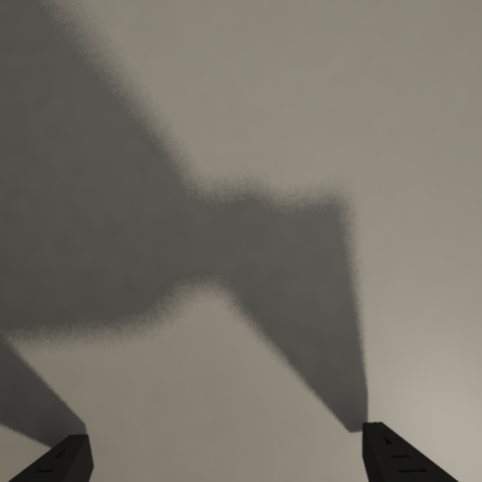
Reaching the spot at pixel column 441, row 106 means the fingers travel 4.5 cm right, 8.0 cm up and 0.5 cm forward.
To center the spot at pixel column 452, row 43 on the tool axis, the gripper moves 4.6 cm right and 9.2 cm up.
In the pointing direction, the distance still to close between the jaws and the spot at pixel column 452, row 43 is 0.5 cm.
